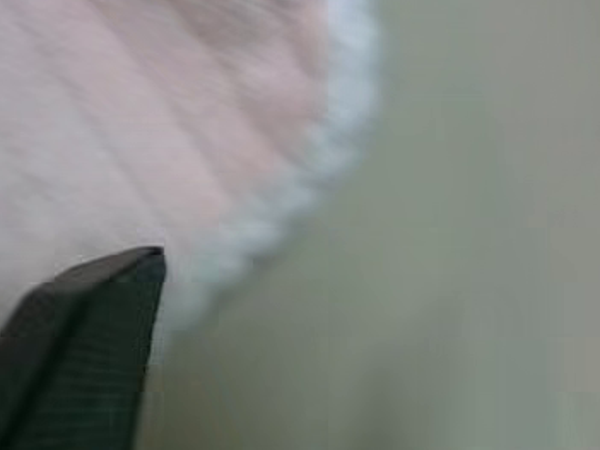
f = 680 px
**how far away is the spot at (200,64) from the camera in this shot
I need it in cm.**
About 11.4 centimeters.

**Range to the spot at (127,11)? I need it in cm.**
10.6 centimeters or so.

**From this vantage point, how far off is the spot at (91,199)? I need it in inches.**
4.1 inches, roughly.

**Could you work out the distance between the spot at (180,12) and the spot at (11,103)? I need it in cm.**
Around 3.0 centimeters.

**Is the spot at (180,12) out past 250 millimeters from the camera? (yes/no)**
No

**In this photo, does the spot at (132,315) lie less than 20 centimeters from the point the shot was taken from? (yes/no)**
Yes

